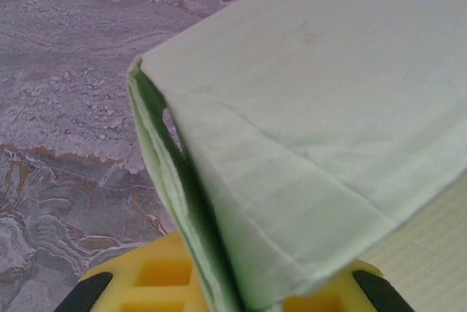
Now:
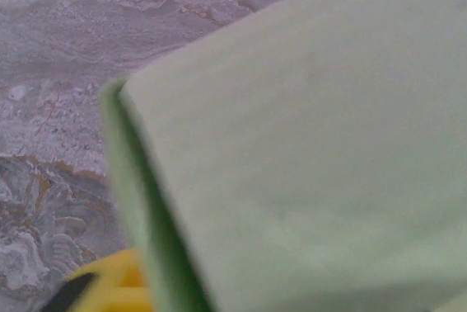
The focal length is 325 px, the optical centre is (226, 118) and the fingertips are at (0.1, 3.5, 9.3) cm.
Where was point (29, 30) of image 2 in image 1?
out of view
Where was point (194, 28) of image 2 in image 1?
[167, 17]
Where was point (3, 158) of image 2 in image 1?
out of view
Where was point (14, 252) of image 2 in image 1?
out of view
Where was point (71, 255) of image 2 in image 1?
[57, 234]
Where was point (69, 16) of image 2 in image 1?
[40, 9]
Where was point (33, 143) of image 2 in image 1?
[10, 131]
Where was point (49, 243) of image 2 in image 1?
[34, 225]
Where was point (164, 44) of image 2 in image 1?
[139, 33]
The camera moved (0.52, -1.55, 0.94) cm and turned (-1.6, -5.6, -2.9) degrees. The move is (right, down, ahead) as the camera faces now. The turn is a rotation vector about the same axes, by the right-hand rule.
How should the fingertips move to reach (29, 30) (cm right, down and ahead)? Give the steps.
Same point in image 1: out of view, so can't triangulate
Depth by eye ≈ 20.2 cm
Right of the camera ≈ -12.4 cm
Down from the camera ≈ -5.5 cm
Offset = (right, down, depth) - fingertips = (-12.4, -5.5, 20.2) - (0.1, 3.5, 9.3) = (-12.5, -9.0, 10.9) cm
Would closing now pinch that exact spot? no
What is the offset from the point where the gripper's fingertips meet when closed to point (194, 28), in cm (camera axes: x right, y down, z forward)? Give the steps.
Same point in image 1: (167, 17)
Lens distortion: small
Without the rotation = (167, 17) rotated by (1.6, 5.6, 2.9) degrees = (204, 6)
Parallax in y = 6 - 28 = -22 px
Pixels from centre = 6 - 118 = -112 px
Depth = (focal length * move down - pixels from centre * move ahead) / parallax = (325 * (-1.55) - (-112) * 0.94) / (-22) = (-503.75 - (-105.28)) / (-22) = -398.47 / (-22) = 18.1 cm
Right of the camera = (x - centre x) * depth / focal length = (194 - 226) * 18.1 / 325 = -1.8 cm
Down from the camera = (y - centre y) * depth / focal length = (28 - 118) * 18.1 / 325 = -5.0 cm
Offset = (right, down, depth) - fingertips = (-1.8, -5.0, 18.1) - (0.1, 3.5, 9.3) = (-1.9, -8.5, 8.8) cm
Would closing now pinch that exact spot? no
